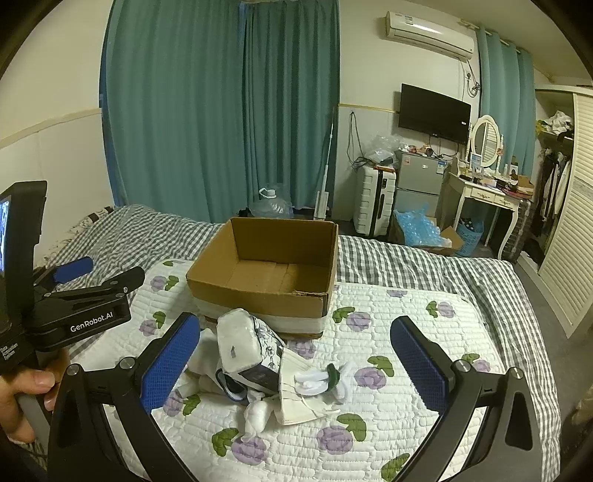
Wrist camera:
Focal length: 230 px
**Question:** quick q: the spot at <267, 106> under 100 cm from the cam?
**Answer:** No

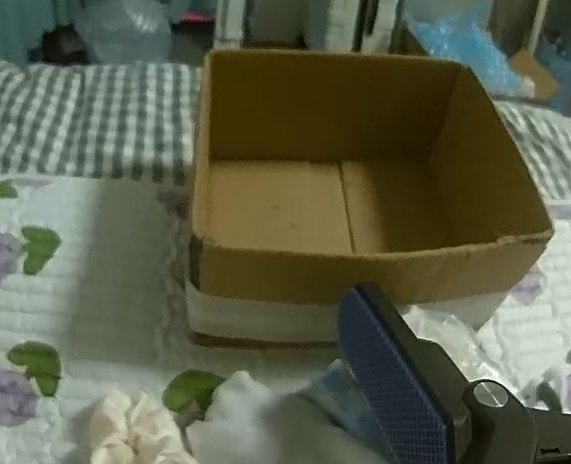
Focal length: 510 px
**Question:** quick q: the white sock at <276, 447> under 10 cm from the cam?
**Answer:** No

